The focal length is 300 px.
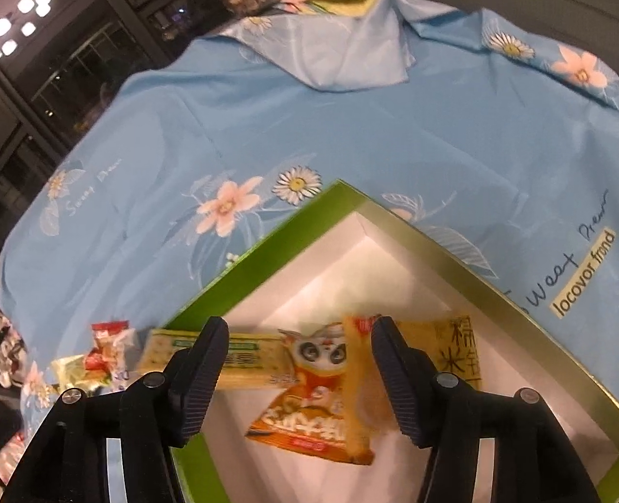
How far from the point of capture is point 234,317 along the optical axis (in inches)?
9.44

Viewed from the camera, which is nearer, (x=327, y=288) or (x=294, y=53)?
(x=327, y=288)

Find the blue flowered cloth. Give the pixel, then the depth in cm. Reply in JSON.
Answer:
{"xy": [351, 107], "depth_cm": 42.1}

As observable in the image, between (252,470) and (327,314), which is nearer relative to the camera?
(252,470)

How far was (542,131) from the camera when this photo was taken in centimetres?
24.1

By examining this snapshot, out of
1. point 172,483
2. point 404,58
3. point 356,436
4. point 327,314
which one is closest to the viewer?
point 172,483

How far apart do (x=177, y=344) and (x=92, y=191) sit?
0.496 m

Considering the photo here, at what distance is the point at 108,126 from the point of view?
47.8 cm

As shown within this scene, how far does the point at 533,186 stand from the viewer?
0.220 meters

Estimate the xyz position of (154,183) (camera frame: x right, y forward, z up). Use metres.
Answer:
(-0.293, 0.501, 0.129)

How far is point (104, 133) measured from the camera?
1.568ft

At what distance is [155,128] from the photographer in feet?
1.609

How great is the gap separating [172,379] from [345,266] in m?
0.195

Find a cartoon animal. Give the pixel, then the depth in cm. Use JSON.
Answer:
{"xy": [312, 406], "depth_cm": 15.6}

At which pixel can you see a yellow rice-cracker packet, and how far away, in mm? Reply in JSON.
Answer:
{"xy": [453, 349], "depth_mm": 144}

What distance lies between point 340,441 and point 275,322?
0.427 ft

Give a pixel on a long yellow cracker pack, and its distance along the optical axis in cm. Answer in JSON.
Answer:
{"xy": [244, 357], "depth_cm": 17.8}

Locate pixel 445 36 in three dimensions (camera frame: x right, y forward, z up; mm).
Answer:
(233, 368, 360)

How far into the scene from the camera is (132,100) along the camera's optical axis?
475 millimetres

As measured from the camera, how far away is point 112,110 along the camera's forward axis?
478 millimetres

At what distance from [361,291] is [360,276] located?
0.014 meters

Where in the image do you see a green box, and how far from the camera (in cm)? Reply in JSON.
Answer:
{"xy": [264, 252], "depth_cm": 22.0}
